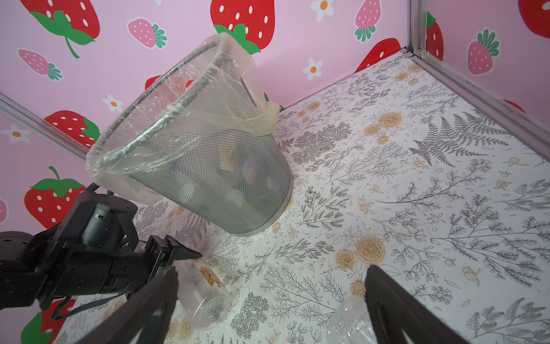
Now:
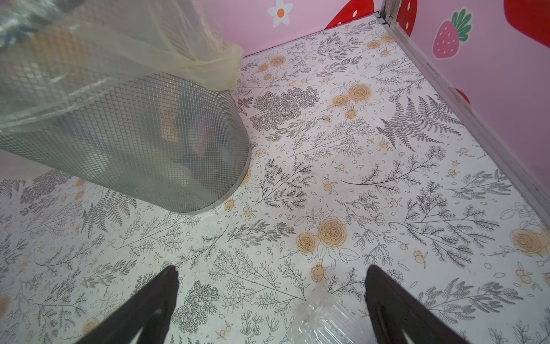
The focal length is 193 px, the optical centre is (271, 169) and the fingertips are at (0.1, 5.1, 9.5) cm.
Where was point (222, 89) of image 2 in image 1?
[266, 134]
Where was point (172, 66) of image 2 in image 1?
[232, 124]
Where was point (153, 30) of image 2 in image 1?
[222, 106]
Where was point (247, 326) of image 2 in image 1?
[293, 335]
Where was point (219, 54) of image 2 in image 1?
[262, 112]
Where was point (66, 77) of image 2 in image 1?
[181, 138]
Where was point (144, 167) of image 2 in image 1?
[214, 192]
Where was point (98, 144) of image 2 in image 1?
[191, 176]
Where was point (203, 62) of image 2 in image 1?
[251, 119]
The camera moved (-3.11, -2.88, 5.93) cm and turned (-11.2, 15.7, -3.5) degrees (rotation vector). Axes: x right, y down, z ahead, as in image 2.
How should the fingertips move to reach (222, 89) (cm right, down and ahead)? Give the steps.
Match in image 1: (266, 134)
Lens distortion: small
Corrected for the turn = (266, 134) rotated by (11.2, -15.7, 3.5) degrees = (213, 88)
Parallax in x = 213 - 222 = -9 px, too small to triangulate
Estimated depth ≈ 24.3 cm
Right of the camera ≈ -6.2 cm
Down from the camera ≈ -9.3 cm
From the fingertips = (right, down, depth) - fingertips = (-6.2, -9.3, 24.3) - (0.1, 5.1, 9.5) = (-6.3, -14.4, 14.8) cm
Is that point where the fingertips would close? no
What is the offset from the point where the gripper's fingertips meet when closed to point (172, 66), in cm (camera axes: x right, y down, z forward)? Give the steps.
Match in image 1: (232, 124)
Lens distortion: small
Corrected for the turn = (232, 124) rotated by (11.2, -15.7, 3.5) degrees = (171, 70)
Parallax in y = 70 - 66 = 4 px, too small to triangulate
Estimated depth ≈ 16.3 cm
Right of the camera ≈ -8.4 cm
Down from the camera ≈ -8.0 cm
From the fingertips = (right, down, depth) - fingertips = (-8.4, -8.0, 16.3) - (0.1, 5.1, 9.5) = (-8.5, -13.1, 6.8) cm
Is that point where the fingertips would close? no
